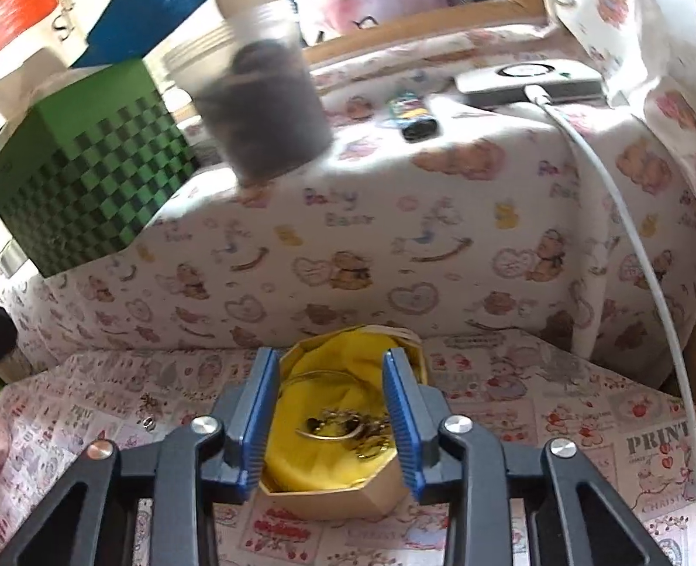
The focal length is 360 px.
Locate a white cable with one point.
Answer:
[637,244]

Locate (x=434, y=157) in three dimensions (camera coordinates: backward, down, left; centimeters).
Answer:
(-17.4, -6.5, -4.5)

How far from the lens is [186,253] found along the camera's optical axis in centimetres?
25.1

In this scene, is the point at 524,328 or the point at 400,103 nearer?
the point at 400,103

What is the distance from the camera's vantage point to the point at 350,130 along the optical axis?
0.234 metres

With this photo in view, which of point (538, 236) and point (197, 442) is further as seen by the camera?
point (538, 236)

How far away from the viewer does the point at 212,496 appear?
0.212 ft

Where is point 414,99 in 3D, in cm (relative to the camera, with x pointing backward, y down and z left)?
(-22.2, -12.7, -4.8)

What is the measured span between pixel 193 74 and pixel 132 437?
30.8 cm

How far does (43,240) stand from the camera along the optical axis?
238 millimetres

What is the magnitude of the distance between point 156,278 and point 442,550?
0.292m

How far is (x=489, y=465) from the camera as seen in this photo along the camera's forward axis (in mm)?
65

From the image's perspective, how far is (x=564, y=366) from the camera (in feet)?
0.693

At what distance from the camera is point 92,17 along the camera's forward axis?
0.186 m

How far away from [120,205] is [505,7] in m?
0.363

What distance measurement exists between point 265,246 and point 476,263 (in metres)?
0.138

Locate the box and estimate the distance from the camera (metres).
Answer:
(334, 506), 0.158 metres

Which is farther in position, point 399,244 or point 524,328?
point 524,328

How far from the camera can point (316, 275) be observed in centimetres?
24.7
